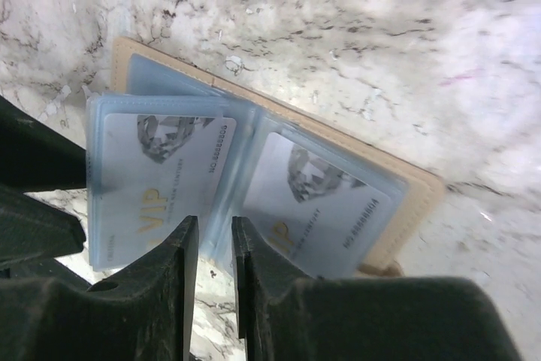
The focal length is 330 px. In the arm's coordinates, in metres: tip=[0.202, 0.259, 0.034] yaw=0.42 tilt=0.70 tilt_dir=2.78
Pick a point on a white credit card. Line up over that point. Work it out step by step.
White credit card: at (313, 210)
Where the gripper would land: (233, 208)
Offset right in the image ≈ 0.042 m
Offset up in the image ≈ 0.012 m
Image right, in the arm's axes = (cos(yaw), sin(yaw)) = (cos(0.42), sin(0.42)) = (0.913, 0.408)
Image up, in the arm's axes = (-sin(yaw), cos(yaw)) = (-0.408, 0.913)
Move = offset right × image right + offset up × image up = 0.042 × (0.913, 0.408) + 0.012 × (-0.408, 0.913) = (0.033, 0.028) m
Target = tip + move = (0.202, 0.259) + (0.033, 0.028) = (0.235, 0.287) m
Distance to move = √(0.033² + 0.028²) = 0.043 m
Lined up already (within 0.02 m)? 0.043 ≥ 0.02, so no
